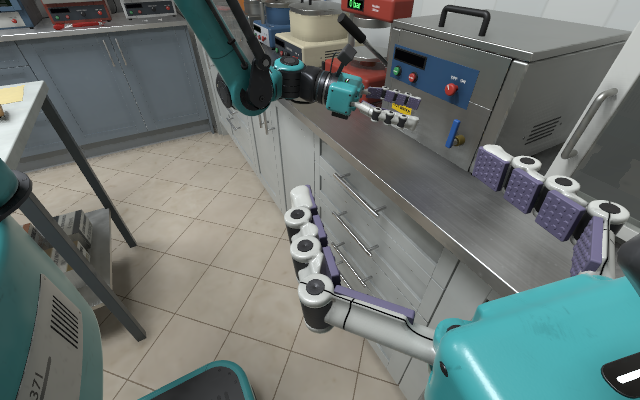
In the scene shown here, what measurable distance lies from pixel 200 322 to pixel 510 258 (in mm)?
1295

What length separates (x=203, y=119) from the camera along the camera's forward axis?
101.79 inches

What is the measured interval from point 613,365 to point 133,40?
2665 millimetres

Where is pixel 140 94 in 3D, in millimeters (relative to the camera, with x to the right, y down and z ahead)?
(-1375, -808, 2247)

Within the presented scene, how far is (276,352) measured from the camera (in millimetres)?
1234

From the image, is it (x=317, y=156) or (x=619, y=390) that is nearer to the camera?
(x=619, y=390)

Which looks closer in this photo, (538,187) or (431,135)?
(538,187)

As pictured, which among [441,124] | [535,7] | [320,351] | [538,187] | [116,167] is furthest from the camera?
[116,167]

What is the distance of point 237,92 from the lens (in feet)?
1.67

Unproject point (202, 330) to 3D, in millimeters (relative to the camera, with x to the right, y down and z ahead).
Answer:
(-523, 580, 1305)

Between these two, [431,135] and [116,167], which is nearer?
[431,135]

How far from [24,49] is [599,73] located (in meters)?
2.77

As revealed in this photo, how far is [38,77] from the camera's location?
1.92 meters

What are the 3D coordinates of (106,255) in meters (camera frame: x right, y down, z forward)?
(-0.908, 0.236, 1.248)

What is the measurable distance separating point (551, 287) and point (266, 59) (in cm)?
48.0

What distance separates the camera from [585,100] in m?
0.66

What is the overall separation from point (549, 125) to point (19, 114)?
143.4 centimetres

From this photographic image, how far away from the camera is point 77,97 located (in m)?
2.08

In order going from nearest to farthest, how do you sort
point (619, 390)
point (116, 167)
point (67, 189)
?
point (619, 390), point (67, 189), point (116, 167)

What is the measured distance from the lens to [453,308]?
62.2 cm

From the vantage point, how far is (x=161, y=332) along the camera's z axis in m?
1.30

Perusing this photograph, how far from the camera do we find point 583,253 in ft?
0.42

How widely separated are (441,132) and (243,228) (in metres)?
1.38
